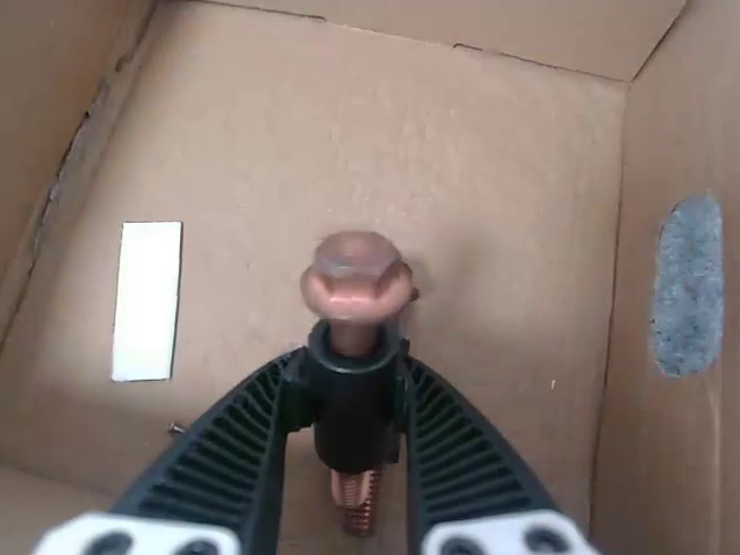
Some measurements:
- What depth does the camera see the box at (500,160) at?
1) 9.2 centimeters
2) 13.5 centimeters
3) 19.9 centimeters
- 3)
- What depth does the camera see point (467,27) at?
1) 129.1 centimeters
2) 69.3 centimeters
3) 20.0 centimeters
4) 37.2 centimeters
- 3)
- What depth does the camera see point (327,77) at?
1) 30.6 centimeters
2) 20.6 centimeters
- 2)
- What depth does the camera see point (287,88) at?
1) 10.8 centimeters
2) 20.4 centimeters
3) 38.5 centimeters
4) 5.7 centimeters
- 2)
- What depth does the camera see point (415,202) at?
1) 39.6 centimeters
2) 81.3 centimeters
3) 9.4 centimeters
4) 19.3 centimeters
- 4)
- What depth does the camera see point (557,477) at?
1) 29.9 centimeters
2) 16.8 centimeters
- 2)
